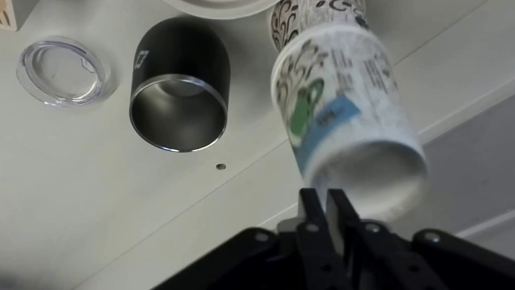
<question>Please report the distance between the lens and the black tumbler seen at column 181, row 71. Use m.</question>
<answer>Maybe 0.281 metres.</answer>
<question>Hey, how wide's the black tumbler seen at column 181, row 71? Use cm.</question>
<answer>I'd say 8.0 centimetres.</answer>
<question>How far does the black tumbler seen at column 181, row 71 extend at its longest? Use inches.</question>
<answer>around 4.9 inches</answer>
